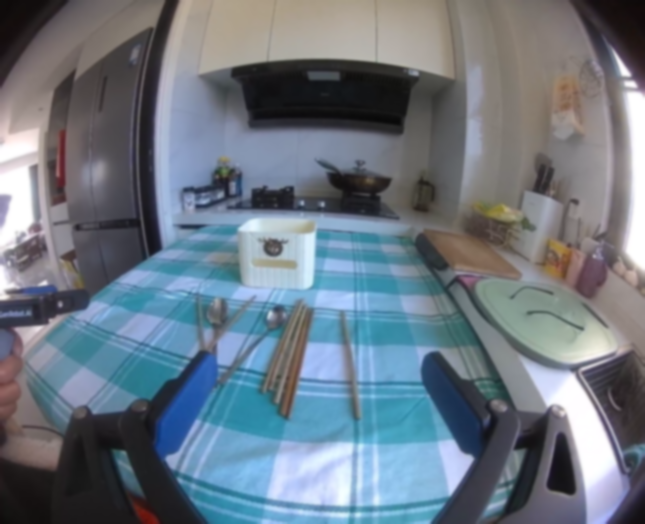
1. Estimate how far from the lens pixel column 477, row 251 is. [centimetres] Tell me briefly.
Roughly 59.6 cm from the viewpoint.
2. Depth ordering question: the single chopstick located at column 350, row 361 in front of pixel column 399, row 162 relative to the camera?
Yes
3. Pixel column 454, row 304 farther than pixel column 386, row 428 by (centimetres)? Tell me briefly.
Just about 23.2 cm.
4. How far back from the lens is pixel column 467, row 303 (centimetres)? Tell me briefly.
Estimated at 40.8 cm.
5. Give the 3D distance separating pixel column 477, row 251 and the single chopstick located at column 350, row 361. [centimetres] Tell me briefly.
~51.6 cm
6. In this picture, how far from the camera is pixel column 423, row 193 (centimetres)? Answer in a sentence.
It's about 122.3 cm away.
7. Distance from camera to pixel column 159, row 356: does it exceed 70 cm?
No
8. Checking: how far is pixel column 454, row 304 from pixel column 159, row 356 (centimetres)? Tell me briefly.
Approximately 56.1 cm.
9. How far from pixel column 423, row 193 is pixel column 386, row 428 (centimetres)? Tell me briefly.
~127.9 cm
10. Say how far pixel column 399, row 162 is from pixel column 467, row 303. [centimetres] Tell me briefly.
roughly 115.7 cm
